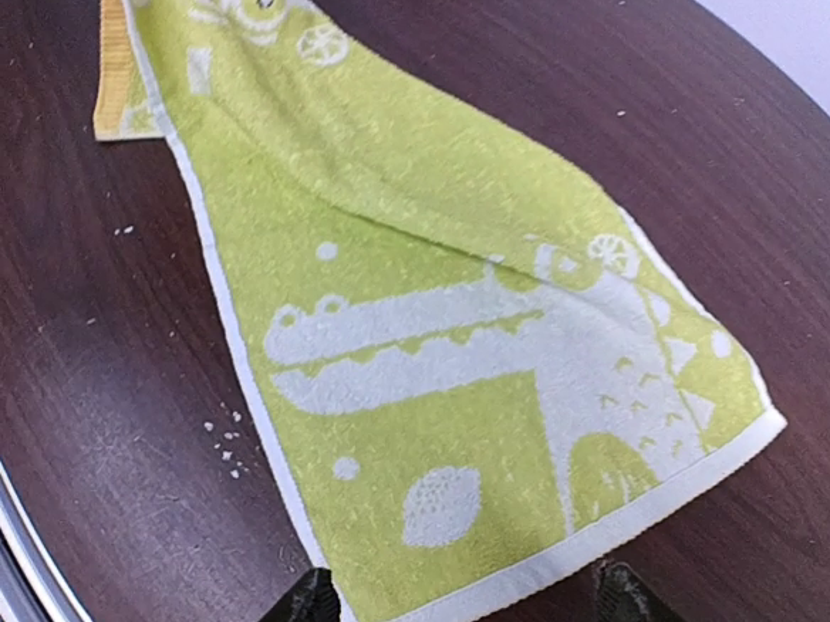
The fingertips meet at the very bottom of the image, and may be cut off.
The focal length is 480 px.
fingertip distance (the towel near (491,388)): 11.8 cm.
